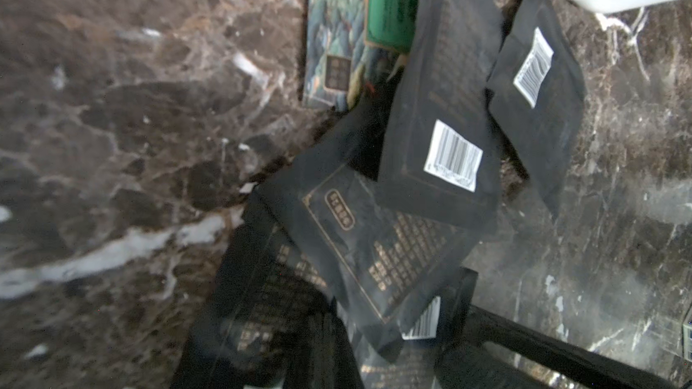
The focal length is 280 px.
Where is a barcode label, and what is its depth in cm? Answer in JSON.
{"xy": [454, 159], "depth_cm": 9.6}
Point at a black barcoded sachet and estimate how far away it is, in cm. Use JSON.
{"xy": [536, 83], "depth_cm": 12.5}
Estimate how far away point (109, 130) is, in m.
0.066
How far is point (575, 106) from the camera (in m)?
0.151
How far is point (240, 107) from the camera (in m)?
0.079
